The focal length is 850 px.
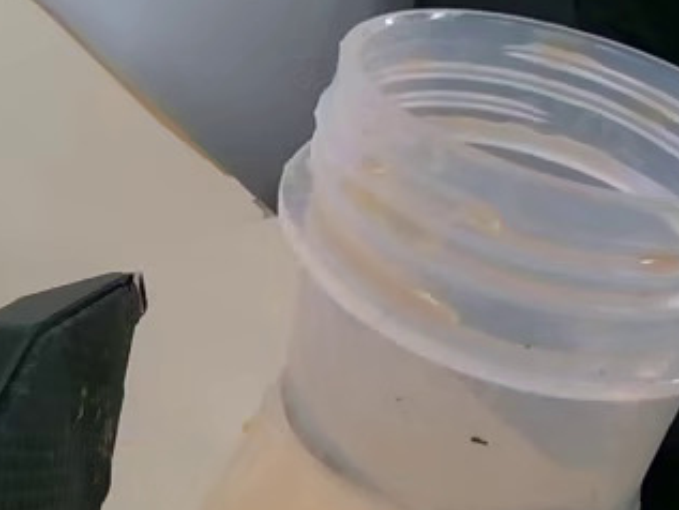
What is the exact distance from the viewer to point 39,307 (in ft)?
0.27

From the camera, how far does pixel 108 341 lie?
0.09 metres

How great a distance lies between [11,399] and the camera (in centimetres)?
6.8

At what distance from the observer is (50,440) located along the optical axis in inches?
2.89

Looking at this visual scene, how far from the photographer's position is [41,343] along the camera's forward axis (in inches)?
2.94

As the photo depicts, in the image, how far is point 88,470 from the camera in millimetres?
82
